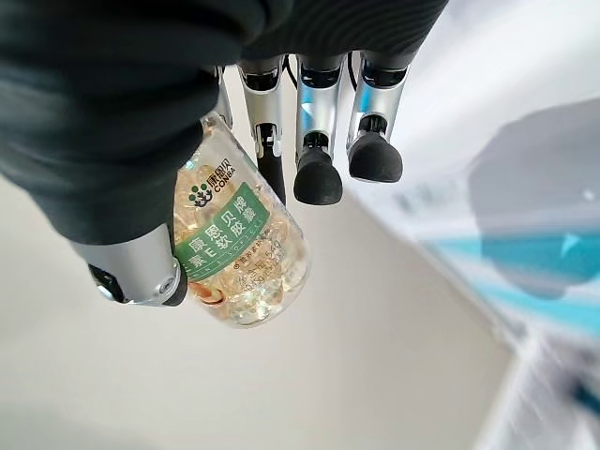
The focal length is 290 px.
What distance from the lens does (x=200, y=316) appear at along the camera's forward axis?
1.754 feet

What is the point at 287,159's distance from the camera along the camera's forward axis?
597 millimetres

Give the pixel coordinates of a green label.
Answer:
[225,239]
